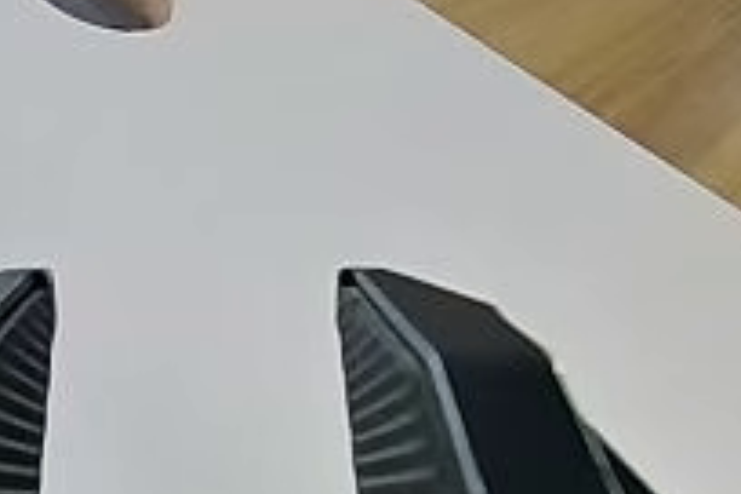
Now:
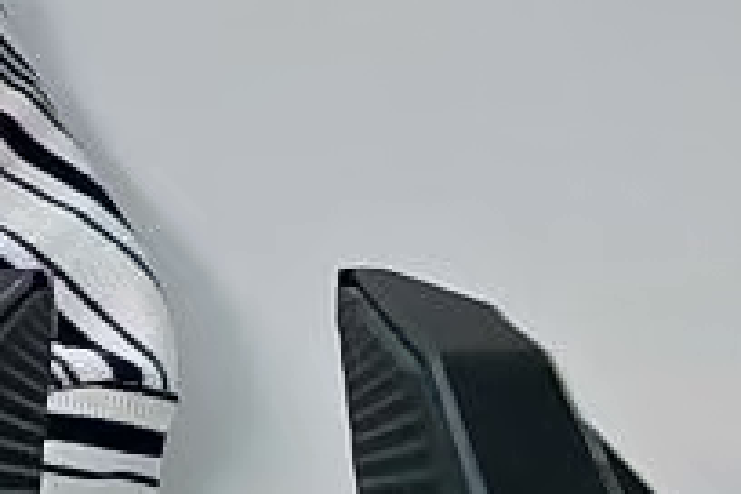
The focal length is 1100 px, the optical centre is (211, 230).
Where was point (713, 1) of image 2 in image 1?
out of view
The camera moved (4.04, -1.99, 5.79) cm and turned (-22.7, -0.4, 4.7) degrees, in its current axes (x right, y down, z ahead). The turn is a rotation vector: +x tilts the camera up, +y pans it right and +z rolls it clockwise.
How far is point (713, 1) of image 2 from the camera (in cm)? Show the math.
Same point in image 1: out of view, so can't triangulate
Estimated depth ≈ 22.2 cm
